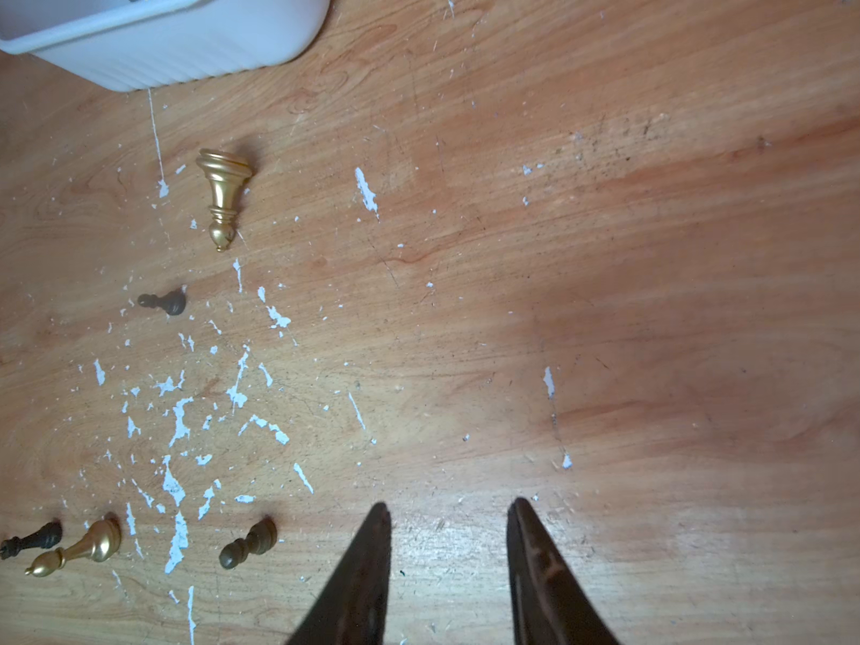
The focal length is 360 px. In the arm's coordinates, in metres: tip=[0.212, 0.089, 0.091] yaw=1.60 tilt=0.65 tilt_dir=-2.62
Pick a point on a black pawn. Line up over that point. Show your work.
Black pawn: at (31, 540)
Spot straight below the gripper: (511, 446)
Gap right in the image ≈ -0.352 m
Gap up in the image ≈ -0.091 m
Image right, in the arm's axes = (cos(yaw), sin(yaw)) = (cos(1.60), sin(1.60)) = (-0.029, 1.000)
Image up, in the arm's axes = (-sin(yaw), cos(yaw)) = (-1.000, -0.029)
Move = gap right × image right + gap up × image up = -0.352 × (-0.029, 1.000) + (-0.091) × (-1.000, -0.029) = (0.101, -0.349) m
New position = tip + move = (0.212, 0.089) + (0.101, -0.349) = (0.313, -0.260) m
Distance to move = √(0.101² + (-0.349)²) = 0.363 m
Lined up before the move (within 0.02 m)? 0.363 ≥ 0.02, so no
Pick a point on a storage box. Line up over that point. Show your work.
Storage box: at (170, 50)
Spot straight below the gripper: (511, 446)
Gap right in the image ≈ -0.197 m
Gap up in the image ≈ 0.208 m
Image right, in the arm's axes = (cos(yaw), sin(yaw)) = (cos(1.60), sin(1.60)) = (-0.029, 1.000)
Image up, in the arm's axes = (-sin(yaw), cos(yaw)) = (-1.000, -0.029)
Move = gap right × image right + gap up × image up = -0.197 × (-0.029, 1.000) + 0.208 × (-1.000, -0.029) = (-0.202, -0.203) m
New position = tip + move = (0.212, 0.089) + (-0.202, -0.203) = (0.010, -0.114) m
Distance to move = √((-0.202)² + (-0.203)²) = 0.286 m
Lined up before the move (within 0.02 m)? 0.286 ≥ 0.02, so no
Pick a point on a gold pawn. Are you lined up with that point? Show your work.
Gold pawn: at (78, 549)
Spot straight below the gripper: (511, 446)
Gap right in the image ≈ -0.286 m
Gap up in the image ≈ -0.083 m
Image right, in the arm's axes = (cos(yaw), sin(yaw)) = (cos(1.60), sin(1.60)) = (-0.029, 1.000)
Image up, in the arm's axes = (-sin(yaw), cos(yaw)) = (-1.000, -0.029)
Move = gap right × image right + gap up × image up = -0.286 × (-0.029, 1.000) + (-0.083) × (-1.000, -0.029) = (0.091, -0.284) m
New position = tip + move = (0.212, 0.089) + (0.091, -0.284) = (0.303, -0.195) m
Distance to move = √(0.091² + (-0.284)²) = 0.298 m
Lined up (within 0.02 m)? 0.298 ≥ 0.02, so no
